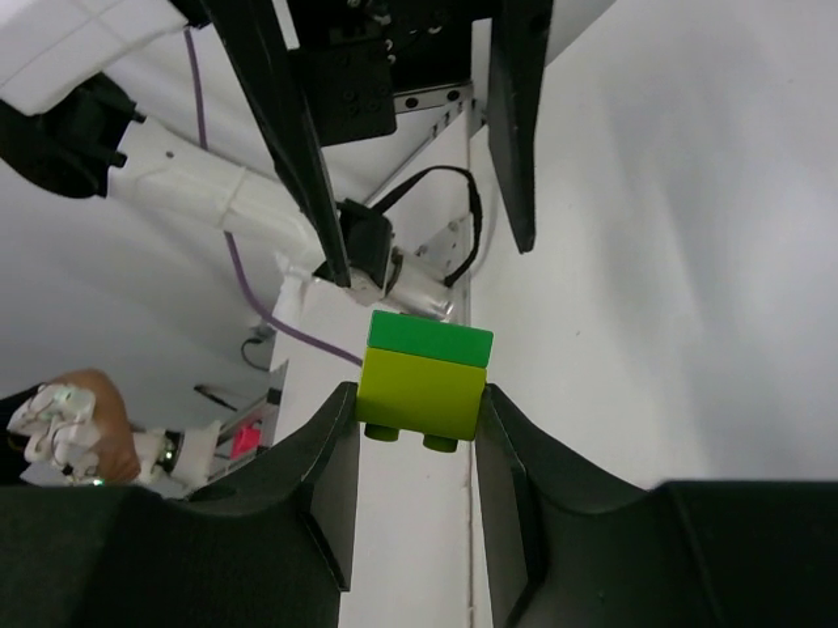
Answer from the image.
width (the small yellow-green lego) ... 3.1 centimeters
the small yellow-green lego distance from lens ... 13.1 centimeters
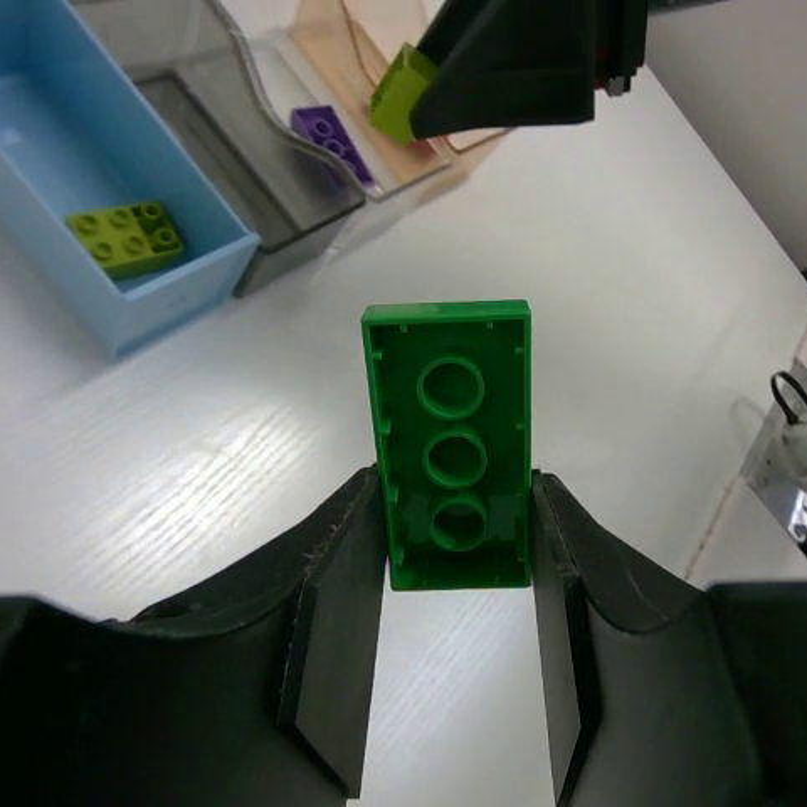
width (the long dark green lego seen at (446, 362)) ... 3.2 centimeters
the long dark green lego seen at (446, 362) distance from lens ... 12.9 centimeters
